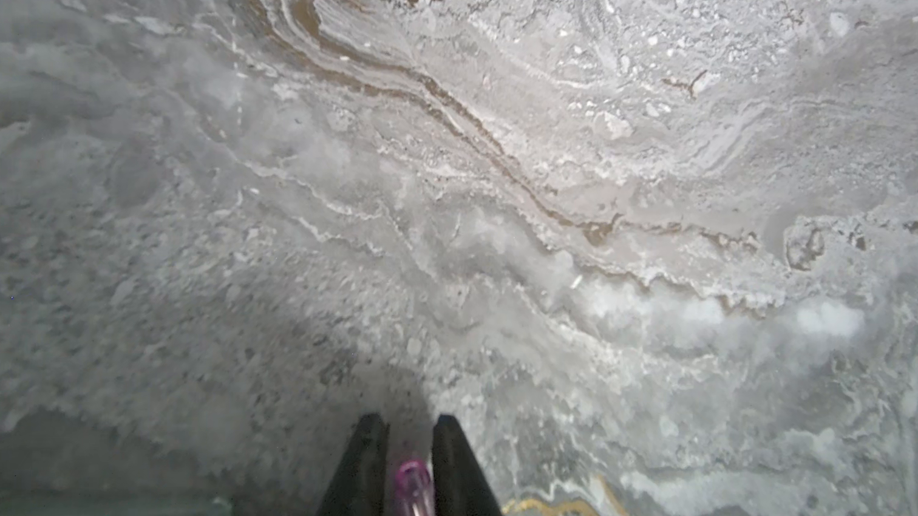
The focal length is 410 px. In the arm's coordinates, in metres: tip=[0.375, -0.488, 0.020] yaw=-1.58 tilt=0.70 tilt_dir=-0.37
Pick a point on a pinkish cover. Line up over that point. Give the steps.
Pinkish cover: at (414, 504)
Spot straight below the gripper: (410, 442)
Gap right in the picture: about 0.001 m
Gap up in the picture: about -0.013 m
Picture right, in the arm's axes = (cos(yaw), sin(yaw)) = (cos(-1.58), sin(-1.58)) = (-0.009, -1.000)
Picture up, in the arm's axes = (-sin(yaw), cos(yaw)) = (1.000, -0.009)
Move = gap right * picture right + gap up * picture up = 0.001 * (-0.009, -1.000) + (-0.013) * (1.000, -0.009) = (-0.013, -0.001) m
New position = tip + move = (0.375, -0.488) + (-0.013, -0.001) = (0.362, -0.489) m
Length of the move = sqrt((-0.013)^2 + (-0.001)^2) = 0.013 m
Lined up before the move (within 0.02 m)? 0.013 < 0.02, so yes
